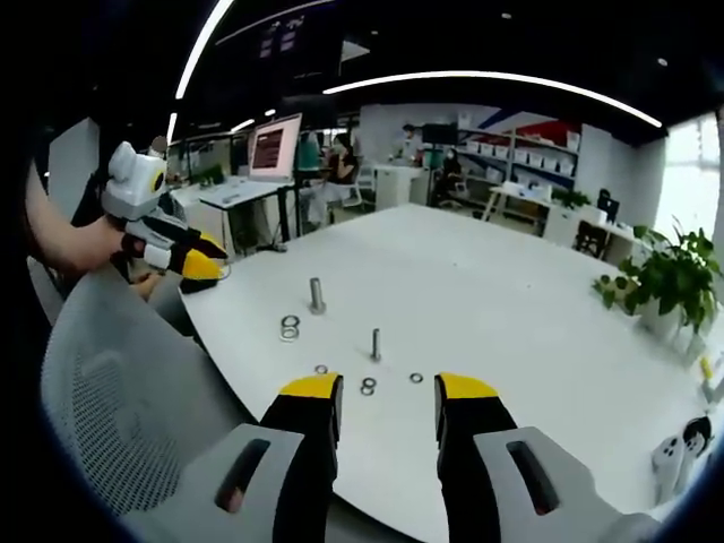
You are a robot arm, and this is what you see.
### Tell me the distance between the camera and the spot at pixel x=557, y=139. No need to be exact.
I'd estimate 3.2 m.

### Straight-line distance, the spot at pixel x=438, y=352 to the spot at pixel x=557, y=139? No need to be exact.
Close to 5.3 m.

### Would the spot at pixel x=257, y=207 be farther from the viewpoint than the spot at pixel x=442, y=199? Return a boolean.
false

### Is the spot at pixel x=439, y=164 more than 8 m from where the picture was taken? Return a boolean.
false

### Am I right that the spot at pixel x=344, y=66 is closer to the camera than the spot at pixel x=536, y=425, or not? Return a boolean.
false

### how far is the spot at pixel x=442, y=199 from the spot at pixel x=257, y=207 in real life
No need to be exact.
That's roughly 3.4 m.

### In this picture, how far from the camera is the spot at pixel x=438, y=352? No need to be exact.
Depth: 0.4 m.

